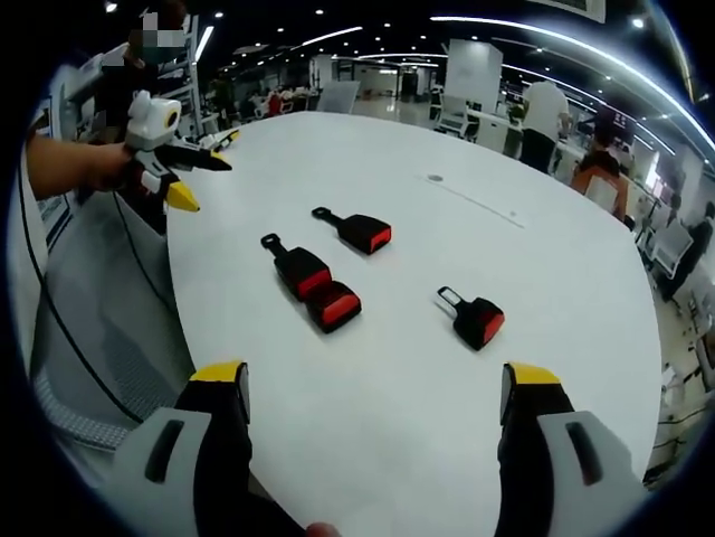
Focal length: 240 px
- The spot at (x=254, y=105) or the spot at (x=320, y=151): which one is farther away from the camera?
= spot at (x=254, y=105)
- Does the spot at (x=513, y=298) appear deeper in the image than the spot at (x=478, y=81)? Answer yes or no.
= No.
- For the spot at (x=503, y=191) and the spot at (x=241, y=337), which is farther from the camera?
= spot at (x=503, y=191)
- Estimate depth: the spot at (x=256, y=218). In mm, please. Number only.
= 428
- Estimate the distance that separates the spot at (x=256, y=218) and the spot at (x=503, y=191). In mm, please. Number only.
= 648
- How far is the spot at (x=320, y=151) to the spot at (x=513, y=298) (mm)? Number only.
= 749
